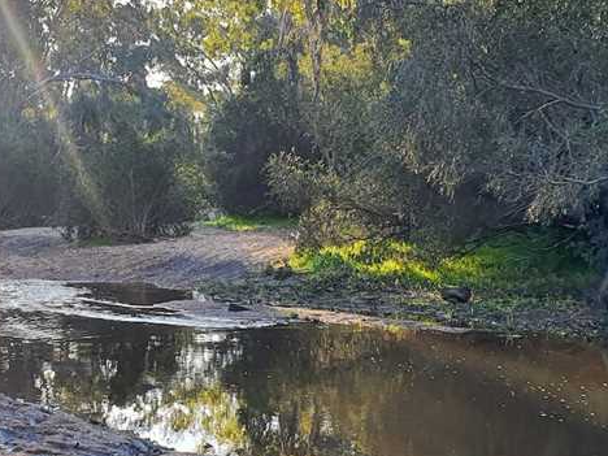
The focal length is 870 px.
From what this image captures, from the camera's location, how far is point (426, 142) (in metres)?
13.0

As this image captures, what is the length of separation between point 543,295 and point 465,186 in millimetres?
2340

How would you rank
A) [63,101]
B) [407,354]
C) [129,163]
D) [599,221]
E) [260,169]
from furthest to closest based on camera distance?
1. [63,101]
2. [260,169]
3. [129,163]
4. [599,221]
5. [407,354]

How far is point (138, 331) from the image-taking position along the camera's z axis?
1245cm

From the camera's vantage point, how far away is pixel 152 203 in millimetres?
23183

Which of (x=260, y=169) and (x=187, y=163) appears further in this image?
(x=260, y=169)

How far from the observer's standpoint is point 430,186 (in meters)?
16.0

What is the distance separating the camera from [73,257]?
21.0 m

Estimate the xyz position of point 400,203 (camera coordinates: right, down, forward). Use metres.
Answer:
(1.78, -0.46, 16.37)

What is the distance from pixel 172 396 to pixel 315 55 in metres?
14.5

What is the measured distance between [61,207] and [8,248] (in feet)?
6.42

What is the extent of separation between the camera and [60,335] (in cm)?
1181

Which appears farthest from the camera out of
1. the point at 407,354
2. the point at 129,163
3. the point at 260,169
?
the point at 260,169

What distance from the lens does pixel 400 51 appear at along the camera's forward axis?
15.7 meters

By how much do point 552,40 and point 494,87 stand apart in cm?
95

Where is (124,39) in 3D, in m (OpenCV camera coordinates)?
(-9.68, -10.14, 46.19)

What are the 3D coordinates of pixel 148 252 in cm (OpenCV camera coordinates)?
(-370, 59, 2061)

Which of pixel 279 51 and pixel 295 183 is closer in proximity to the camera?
pixel 295 183

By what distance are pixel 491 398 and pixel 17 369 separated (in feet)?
17.0

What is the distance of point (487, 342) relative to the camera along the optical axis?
1262cm

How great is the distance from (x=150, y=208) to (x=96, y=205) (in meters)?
1.43

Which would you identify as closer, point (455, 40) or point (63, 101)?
point (455, 40)

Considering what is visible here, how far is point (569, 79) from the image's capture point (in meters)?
11.8
